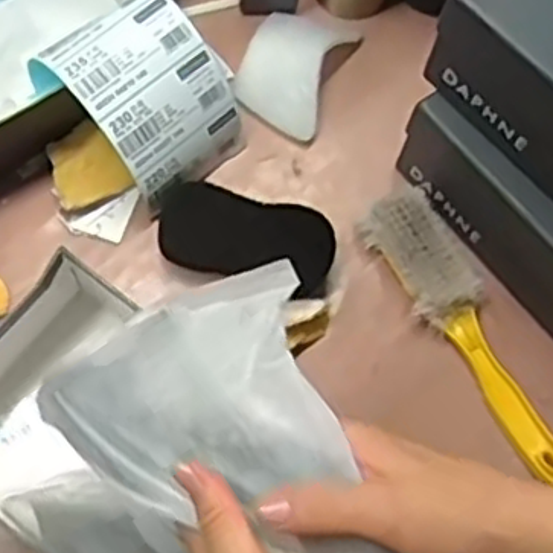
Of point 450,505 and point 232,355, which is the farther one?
point 232,355

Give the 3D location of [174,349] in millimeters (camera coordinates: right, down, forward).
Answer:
(-53, 37, 466)

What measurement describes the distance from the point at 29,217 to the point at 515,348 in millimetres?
373

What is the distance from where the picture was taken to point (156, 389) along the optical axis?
45.5 centimetres

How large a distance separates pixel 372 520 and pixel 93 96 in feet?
1.158

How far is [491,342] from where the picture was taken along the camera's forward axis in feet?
2.224

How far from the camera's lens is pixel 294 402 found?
0.436m

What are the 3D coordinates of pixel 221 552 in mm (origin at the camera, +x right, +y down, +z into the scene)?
(-24, 117, 398)

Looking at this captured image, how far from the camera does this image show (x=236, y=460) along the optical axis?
42.7 cm

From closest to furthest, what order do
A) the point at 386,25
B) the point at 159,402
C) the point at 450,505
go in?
1. the point at 450,505
2. the point at 159,402
3. the point at 386,25

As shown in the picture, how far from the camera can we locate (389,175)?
28.31 inches

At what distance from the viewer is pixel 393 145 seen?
73.3cm

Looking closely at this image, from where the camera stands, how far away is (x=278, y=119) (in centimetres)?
71.7

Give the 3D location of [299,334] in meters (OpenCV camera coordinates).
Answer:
(0.015, 0.040, 0.655)

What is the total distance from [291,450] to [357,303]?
27.5cm

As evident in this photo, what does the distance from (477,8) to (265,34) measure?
22.1 centimetres

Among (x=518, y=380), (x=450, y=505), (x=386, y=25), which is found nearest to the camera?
(x=450, y=505)

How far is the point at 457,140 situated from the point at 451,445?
0.214m

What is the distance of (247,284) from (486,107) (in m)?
0.228

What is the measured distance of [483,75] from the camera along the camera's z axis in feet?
1.929

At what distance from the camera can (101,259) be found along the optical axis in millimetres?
677

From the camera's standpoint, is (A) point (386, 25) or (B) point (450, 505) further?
(A) point (386, 25)

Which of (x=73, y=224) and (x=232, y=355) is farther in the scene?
(x=73, y=224)
